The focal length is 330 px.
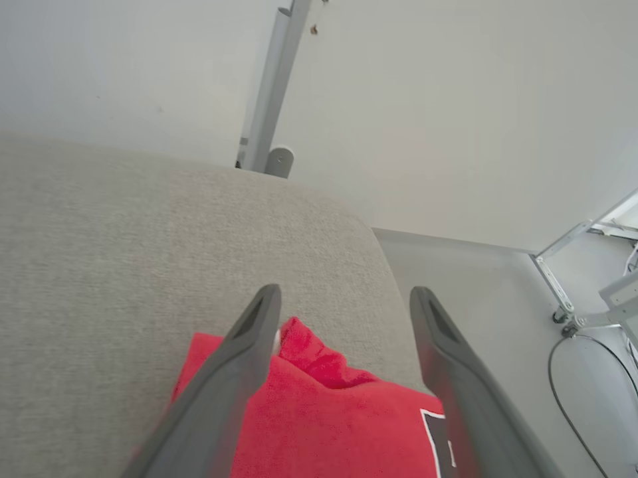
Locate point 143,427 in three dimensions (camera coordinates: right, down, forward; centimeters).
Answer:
(-9.0, 9.7, 16.5)

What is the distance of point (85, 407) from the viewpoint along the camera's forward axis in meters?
0.162

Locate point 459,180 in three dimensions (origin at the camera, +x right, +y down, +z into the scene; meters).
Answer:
(0.283, -0.119, 0.655)

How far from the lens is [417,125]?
0.549 m

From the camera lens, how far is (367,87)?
493 millimetres

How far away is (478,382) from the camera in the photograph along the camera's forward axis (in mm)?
69

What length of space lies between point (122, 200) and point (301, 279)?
15.3cm

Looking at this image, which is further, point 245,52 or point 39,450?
point 245,52

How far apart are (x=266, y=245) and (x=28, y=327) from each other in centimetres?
16.2

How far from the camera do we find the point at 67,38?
13.72 inches

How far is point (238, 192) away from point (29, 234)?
0.160 meters

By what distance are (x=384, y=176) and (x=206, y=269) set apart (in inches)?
17.51

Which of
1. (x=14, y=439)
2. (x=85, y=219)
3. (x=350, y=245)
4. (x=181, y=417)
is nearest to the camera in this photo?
(x=181, y=417)

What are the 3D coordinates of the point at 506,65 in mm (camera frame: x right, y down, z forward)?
(287, -266, 500)

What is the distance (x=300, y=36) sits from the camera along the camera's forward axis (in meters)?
0.390

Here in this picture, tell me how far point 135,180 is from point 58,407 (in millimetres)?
189

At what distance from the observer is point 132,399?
17.2 cm

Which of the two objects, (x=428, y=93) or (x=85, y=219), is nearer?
(x=85, y=219)

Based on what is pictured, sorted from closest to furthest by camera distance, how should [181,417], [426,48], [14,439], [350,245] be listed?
[181,417] → [14,439] → [350,245] → [426,48]

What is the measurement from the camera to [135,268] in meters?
0.228

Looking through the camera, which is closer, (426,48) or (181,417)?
(181,417)

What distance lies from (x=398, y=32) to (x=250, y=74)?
204 millimetres

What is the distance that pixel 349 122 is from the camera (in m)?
0.527
